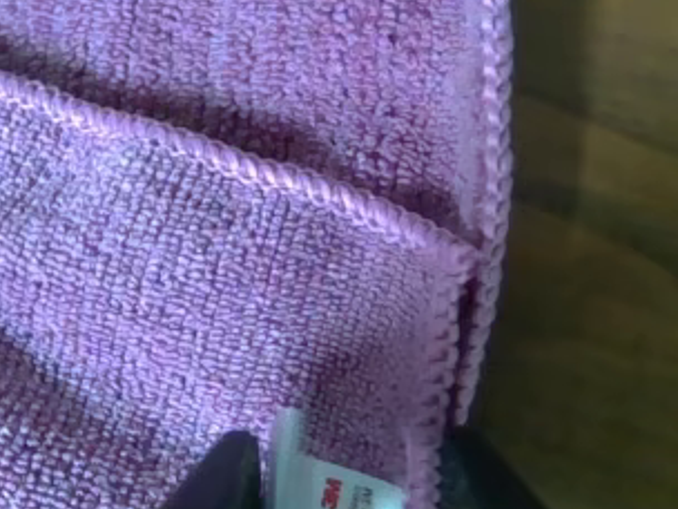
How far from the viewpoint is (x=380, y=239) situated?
100 mm

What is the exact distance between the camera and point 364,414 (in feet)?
0.32

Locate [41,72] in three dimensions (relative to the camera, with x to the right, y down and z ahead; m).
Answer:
(-0.048, -0.030, 0.116)

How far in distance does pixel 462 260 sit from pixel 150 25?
6.1 cm

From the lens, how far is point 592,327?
109mm

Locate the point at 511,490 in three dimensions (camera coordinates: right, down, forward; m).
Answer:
(0.018, 0.024, 0.075)

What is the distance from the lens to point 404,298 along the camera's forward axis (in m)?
0.10

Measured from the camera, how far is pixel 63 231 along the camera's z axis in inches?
4.18

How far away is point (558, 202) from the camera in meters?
0.11

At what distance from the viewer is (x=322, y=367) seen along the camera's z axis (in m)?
0.10

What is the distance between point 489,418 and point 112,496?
0.06 metres

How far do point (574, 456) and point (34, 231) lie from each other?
3.43 inches

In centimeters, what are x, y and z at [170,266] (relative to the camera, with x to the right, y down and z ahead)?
(-2.4, 0.2, 10.4)

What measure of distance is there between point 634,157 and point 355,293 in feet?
0.15

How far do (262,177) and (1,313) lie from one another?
0.04 meters

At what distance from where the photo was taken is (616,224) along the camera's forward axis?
0.352ft

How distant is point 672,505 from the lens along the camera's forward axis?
0.11m

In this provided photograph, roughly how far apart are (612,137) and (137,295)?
73 mm
